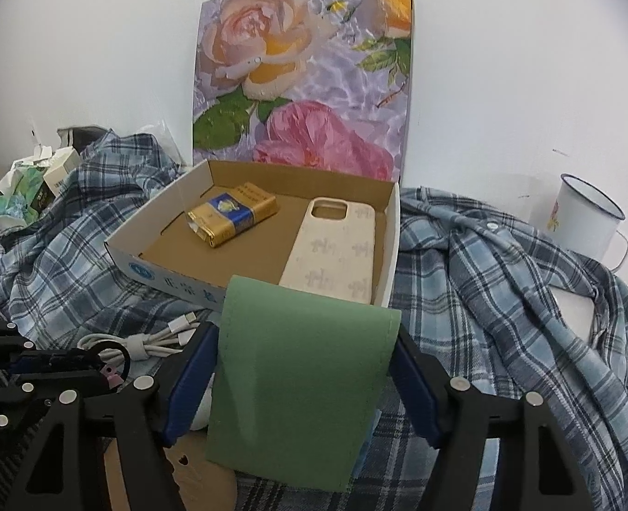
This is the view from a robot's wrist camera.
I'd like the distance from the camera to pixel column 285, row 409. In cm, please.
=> 9.9 cm
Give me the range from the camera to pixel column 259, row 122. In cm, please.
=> 32.4 cm
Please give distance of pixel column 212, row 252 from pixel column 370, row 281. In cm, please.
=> 14.7 cm
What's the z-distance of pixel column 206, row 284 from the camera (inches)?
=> 7.0 in
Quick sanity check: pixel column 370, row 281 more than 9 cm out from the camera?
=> Yes
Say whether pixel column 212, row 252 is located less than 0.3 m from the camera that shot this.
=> Yes
